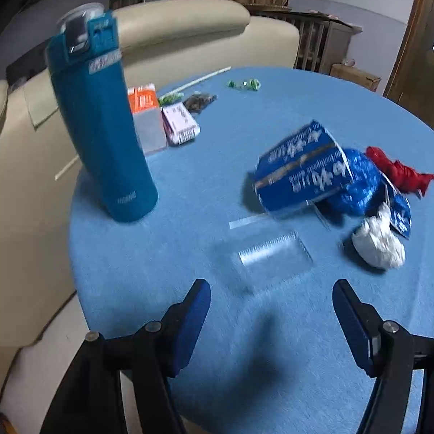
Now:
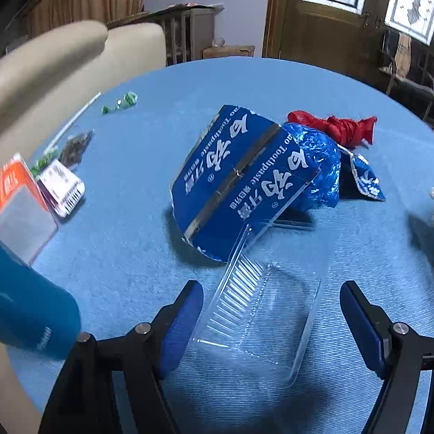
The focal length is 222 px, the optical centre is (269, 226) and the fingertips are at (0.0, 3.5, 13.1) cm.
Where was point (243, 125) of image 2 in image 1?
[317, 137]
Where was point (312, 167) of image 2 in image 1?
[347, 178]
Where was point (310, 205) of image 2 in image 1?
[342, 207]
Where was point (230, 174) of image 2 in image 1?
[297, 160]
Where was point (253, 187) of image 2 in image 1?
[306, 172]
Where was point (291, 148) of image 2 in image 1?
[337, 159]
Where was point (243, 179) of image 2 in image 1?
[302, 165]
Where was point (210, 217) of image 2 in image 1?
[275, 181]
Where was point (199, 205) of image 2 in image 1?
[271, 170]
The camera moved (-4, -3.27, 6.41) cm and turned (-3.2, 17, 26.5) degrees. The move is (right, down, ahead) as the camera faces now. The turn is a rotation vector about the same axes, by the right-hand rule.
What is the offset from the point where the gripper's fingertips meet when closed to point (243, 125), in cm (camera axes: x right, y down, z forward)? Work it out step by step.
In image 1: (317, 137)
Lens distortion: small
With the camera's turn undone = (317, 137) rotated by (3.2, -17, -26.5) degrees = (204, 125)
Parallax in x = 204 - 243 = -39 px
Pixels from centre = 204 - 269 = -65 px
Depth = (focal length * move right - pixels from centre * move ahead) / parallax = (222 * (-4) - (-65) * 6.41) / (-39) = (-888 - (-416.65)) / (-39) = -471.35 / (-39) = 12.1 cm
Right of the camera ≈ -1.6 cm
Down from the camera ≈ -6.0 cm
From the fingertips = (right, down, depth) - fingertips = (-1.6, -6.0, 12.1) - (0.0, 3.5, 13.1) = (-1.6, -9.5, -1.0) cm
Between the fingers? no
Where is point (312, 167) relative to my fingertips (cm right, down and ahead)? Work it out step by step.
In image 1: (347, 178)
Lens distortion: small
With the camera's turn undone = (347, 178) rotated by (3.2, -17, -26.5) degrees = (250, 153)
Parallax in x = 250 - 312 = -62 px
Pixels from centre = 250 - 269 = -19 px
Depth = (focal length * move right - pixels from centre * move ahead) / parallax = (222 * (-4) - (-19) * 6.41) / (-62) = (-888 - (-121.79)) / (-62) = -766.21 / (-62) = 12.4 cm
Right of the camera = (x - centre x) * depth / focal length = (312 - 269) * 12.4 / 222 = 2.4 cm
Down from the camera = (y - centre y) * depth / focal length = (167 - 226) * 12.4 / 222 = -3.3 cm
From the fingertips = (right, down, depth) - fingertips = (2.4, -3.3, 12.4) - (0.0, 3.5, 13.1) = (2.4, -6.8, -0.7) cm
Between the fingers? no
